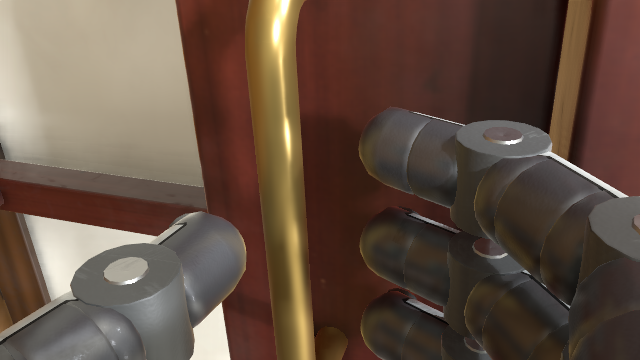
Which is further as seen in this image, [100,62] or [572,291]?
[100,62]

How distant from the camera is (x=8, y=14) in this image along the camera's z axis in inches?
25.51

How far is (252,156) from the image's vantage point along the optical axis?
0.17 metres

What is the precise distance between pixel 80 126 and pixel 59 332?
64.2cm

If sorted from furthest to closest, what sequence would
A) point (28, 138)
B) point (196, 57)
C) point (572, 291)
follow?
point (28, 138) → point (196, 57) → point (572, 291)

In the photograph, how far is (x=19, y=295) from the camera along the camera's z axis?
33.84 inches

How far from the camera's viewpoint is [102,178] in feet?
2.08

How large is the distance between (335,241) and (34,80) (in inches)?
24.31

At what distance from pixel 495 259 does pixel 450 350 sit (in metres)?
0.02

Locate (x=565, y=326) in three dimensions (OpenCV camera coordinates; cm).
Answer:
(3.8, 2.3, 9.4)

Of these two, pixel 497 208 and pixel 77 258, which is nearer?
pixel 497 208

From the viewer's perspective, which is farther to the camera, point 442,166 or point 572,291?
point 442,166

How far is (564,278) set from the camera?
0.269ft

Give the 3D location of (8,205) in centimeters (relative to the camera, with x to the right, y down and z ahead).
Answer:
(-33.9, 2.8, 66.0)

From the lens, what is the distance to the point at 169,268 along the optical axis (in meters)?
0.11

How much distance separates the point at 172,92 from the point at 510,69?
0.53 meters

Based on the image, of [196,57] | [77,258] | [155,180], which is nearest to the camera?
[196,57]

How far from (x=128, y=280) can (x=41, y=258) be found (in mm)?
801

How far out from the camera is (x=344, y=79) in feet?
0.48

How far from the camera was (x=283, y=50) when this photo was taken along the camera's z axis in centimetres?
11.4

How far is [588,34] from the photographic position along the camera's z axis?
10.7cm

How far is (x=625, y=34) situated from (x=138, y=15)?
56.0 cm

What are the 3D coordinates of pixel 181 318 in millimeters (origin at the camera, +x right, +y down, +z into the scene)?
(-25, 25, 111)
